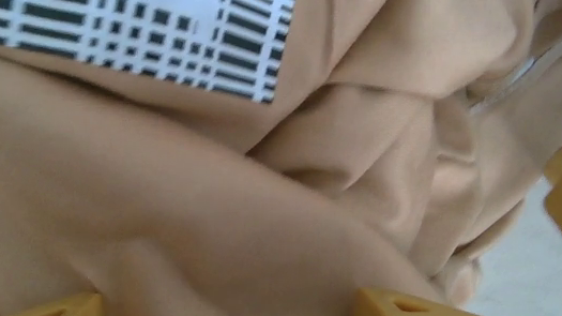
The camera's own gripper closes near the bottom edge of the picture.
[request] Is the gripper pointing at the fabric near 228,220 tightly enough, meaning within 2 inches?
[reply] yes
